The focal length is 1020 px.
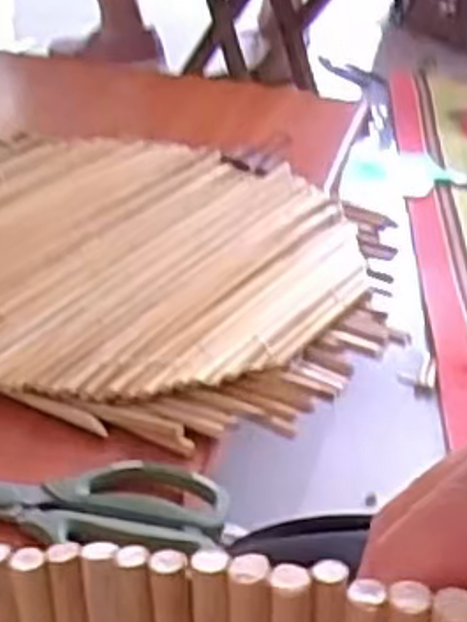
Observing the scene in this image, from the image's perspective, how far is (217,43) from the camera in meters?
1.45

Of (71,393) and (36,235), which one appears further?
(36,235)

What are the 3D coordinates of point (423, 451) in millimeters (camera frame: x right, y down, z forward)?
(193, 144, 1044)

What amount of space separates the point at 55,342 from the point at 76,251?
10.7 centimetres

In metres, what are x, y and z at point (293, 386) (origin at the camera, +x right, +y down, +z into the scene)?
(0.036, 0.046, 0.623)

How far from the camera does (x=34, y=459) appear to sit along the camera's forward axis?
22.49 inches

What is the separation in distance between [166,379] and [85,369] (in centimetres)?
5.0

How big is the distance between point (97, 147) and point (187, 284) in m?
0.21

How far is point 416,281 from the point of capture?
42.39 inches

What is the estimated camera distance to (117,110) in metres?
1.01

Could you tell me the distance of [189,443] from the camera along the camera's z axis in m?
0.58

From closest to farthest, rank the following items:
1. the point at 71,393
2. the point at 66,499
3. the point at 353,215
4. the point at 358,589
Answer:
the point at 358,589, the point at 66,499, the point at 71,393, the point at 353,215

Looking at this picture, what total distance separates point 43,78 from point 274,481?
1.506ft

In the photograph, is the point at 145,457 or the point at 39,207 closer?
the point at 145,457

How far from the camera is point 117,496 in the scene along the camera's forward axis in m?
0.54

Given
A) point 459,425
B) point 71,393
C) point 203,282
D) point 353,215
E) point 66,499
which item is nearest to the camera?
point 66,499

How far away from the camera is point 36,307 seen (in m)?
0.66

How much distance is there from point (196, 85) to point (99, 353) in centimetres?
49.0

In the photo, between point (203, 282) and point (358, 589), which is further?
point (203, 282)

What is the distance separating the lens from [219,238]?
750 millimetres

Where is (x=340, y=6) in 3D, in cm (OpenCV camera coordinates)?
(18.2, -52.0, 179.8)

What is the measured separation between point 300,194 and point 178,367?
24.1 centimetres

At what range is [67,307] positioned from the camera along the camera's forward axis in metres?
0.67
